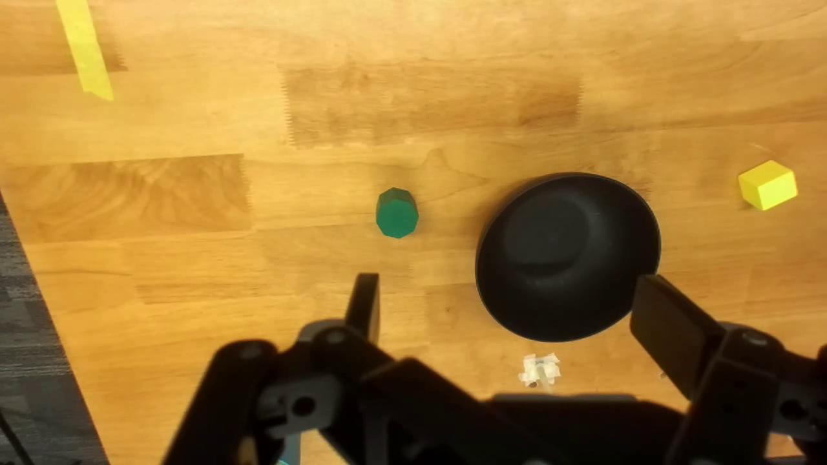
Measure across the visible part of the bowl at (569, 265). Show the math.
True size ~ 17.1 cm
Edge pixels: (515, 333), (616, 181)
Size in the image = sqrt((616 - 515)**2 + (333 - 181)**2) = 182 px
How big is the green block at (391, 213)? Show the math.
True size ~ 3.8 cm
Edge pixels: (376, 213), (418, 213)
Size in the image = 418 - 376 = 42 px
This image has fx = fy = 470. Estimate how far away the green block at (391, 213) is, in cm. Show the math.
Distance = focal length * true size / size in the image = 470 * 3.8 / 42 = 42.5 cm
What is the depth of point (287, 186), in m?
0.458
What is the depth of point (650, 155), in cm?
46.6
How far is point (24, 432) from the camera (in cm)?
146.0
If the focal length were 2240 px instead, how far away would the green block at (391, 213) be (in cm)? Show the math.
Distance = focal length * true size / size in the image = 2240 * 3.8 / 42 = 202.7 cm
